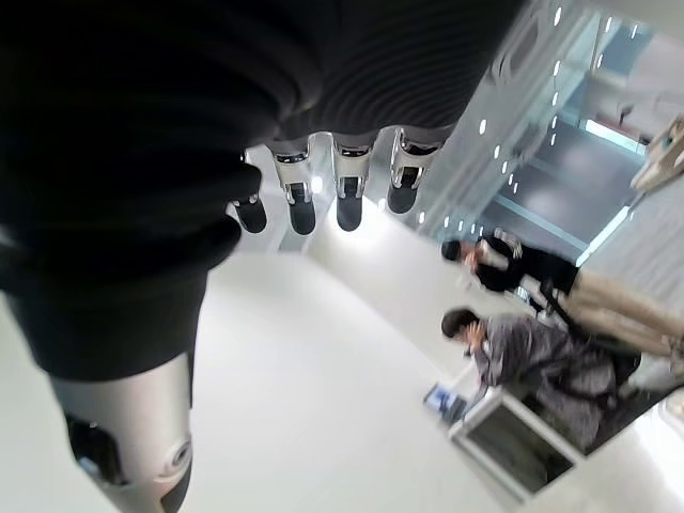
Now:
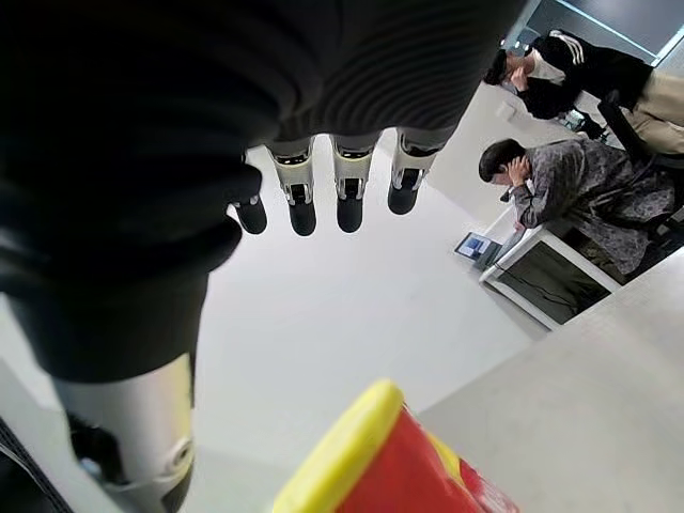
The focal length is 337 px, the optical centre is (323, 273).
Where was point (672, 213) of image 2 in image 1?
[617, 387]
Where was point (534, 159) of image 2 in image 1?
[489, 325]
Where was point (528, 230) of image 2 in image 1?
[490, 388]
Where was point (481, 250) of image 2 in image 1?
[448, 404]
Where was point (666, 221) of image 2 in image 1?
[613, 394]
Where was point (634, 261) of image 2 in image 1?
[590, 431]
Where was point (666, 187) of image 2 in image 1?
[606, 363]
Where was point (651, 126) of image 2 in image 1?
[585, 310]
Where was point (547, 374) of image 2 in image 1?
out of view
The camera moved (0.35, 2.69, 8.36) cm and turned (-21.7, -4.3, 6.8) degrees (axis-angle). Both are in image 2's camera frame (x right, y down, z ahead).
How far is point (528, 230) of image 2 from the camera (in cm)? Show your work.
Match in image 1: (490, 388)
Lens distortion: small
Corrected for the turn = (490, 388) rotated by (21.7, 4.3, -6.8) degrees = (520, 237)
Shift in x = 520 − 528 = -8 px, too small to triangulate
Depth ≈ 169.1 cm
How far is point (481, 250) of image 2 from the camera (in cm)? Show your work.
Match in image 1: (448, 404)
Lens distortion: small
Corrected for the turn = (448, 404) rotated by (21.7, 4.3, -6.8) degrees = (476, 256)
Shift in y = 256 − 250 = 6 px, too small to triangulate
Depth ≈ 200.6 cm
